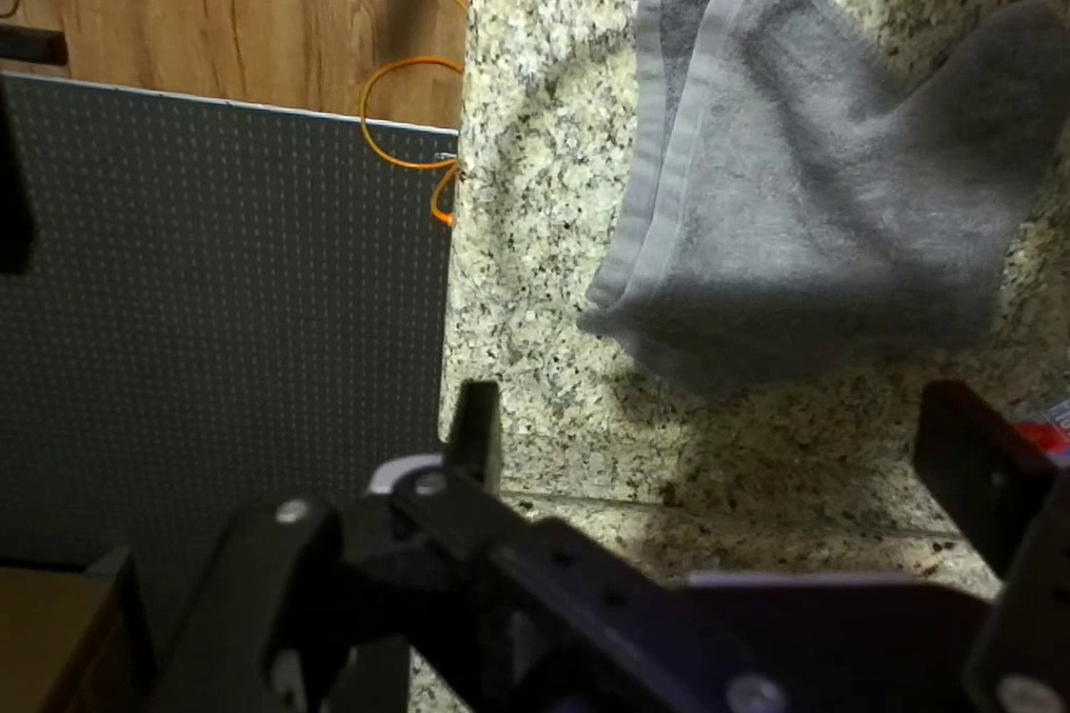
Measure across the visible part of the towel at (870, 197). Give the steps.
Actual span ≈ 29.7 cm
Edges: (633, 153), (1020, 226)
Span in the image = √((1020 − 633)² + (226 − 153)²) = 394 px
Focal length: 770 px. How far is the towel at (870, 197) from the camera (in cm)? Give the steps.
Depth = focal length × actual span / span in the image = 770 × 29.7 / 394 = 58.0 cm
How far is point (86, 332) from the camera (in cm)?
155.1
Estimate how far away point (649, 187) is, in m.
0.556
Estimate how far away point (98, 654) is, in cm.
177.6
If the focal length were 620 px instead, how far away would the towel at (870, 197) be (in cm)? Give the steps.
Depth = focal length × actual span / span in the image = 620 × 29.7 / 394 = 46.7 cm
